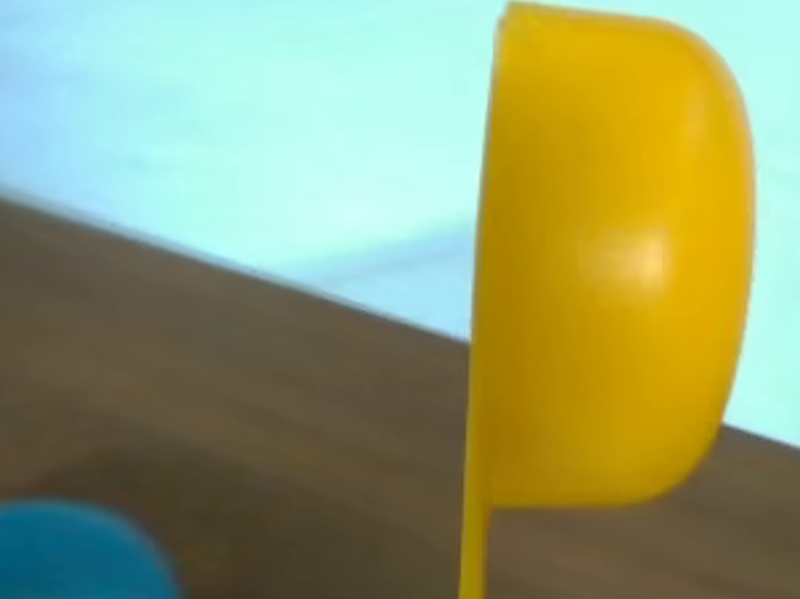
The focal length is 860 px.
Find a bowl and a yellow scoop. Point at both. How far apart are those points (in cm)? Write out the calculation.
Bowl: pixel (30, 568), depth ≈ 39.6 cm
Yellow scoop: pixel (613, 237), depth ≈ 9.5 cm
Difference in the image plane ≈ 25.0 cm
Depth difference = 39.6 - 9.5 = 30.1 cm
Distance = √(difference in the image plane² + depth difference²) = √(25.0² + 30.1²) = 39.1 cm
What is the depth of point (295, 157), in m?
0.547
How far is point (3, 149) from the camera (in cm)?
69.3
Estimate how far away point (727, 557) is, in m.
0.473
